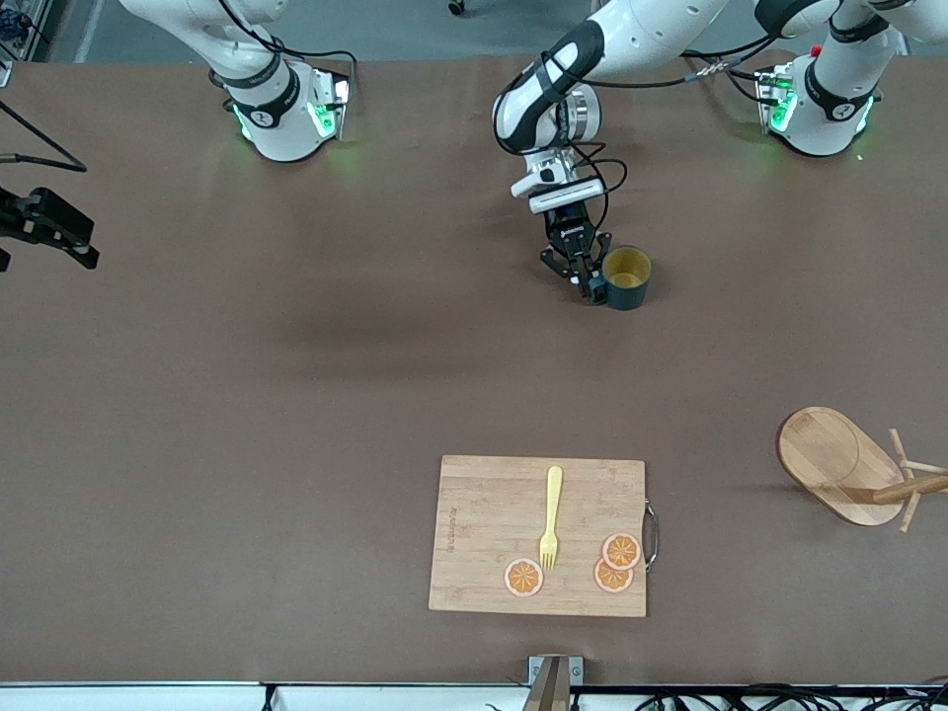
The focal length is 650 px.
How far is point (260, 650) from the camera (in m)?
0.980
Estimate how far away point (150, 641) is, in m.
0.984
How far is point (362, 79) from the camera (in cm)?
135.4
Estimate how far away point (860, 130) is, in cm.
127.9
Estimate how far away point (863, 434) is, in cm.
107.5
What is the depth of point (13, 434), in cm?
110.2
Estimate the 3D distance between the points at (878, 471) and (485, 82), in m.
1.041
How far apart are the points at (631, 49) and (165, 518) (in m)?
1.000
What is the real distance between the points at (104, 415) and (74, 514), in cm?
16.6
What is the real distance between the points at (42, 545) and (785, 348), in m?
1.262
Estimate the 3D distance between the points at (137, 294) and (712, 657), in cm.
116.6
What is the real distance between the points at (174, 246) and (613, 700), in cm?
110.7
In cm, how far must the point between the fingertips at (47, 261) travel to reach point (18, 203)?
11.0
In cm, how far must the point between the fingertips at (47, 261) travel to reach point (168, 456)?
50.5
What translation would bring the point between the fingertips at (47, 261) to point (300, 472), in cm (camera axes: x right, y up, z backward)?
10.8, -29.1, -40.3
